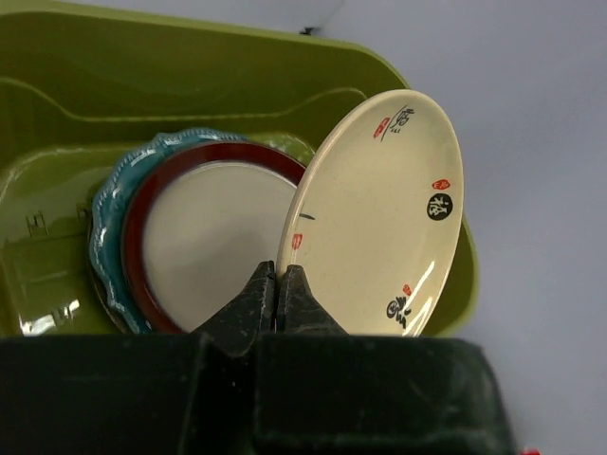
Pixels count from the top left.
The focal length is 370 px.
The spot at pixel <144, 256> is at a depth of 25.9 cm.
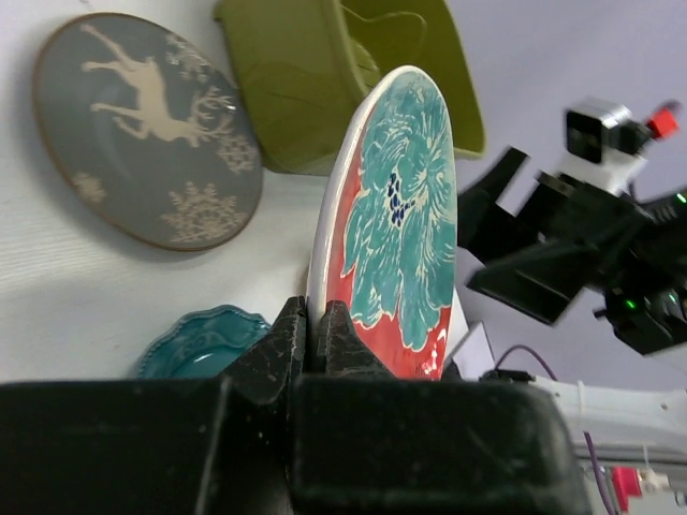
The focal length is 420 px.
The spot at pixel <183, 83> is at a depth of 41.0 cm.
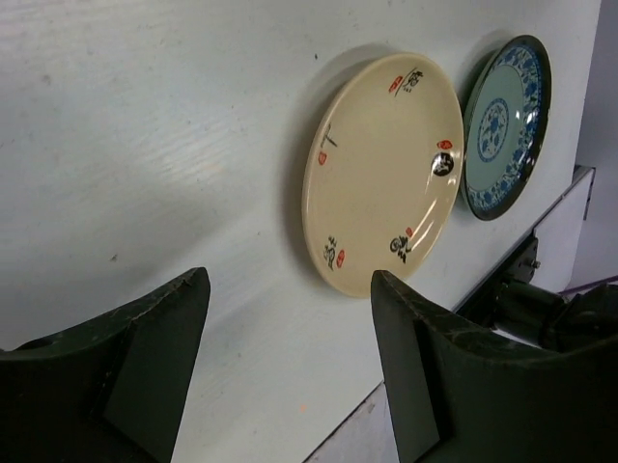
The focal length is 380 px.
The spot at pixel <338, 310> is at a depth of 26.4 cm.
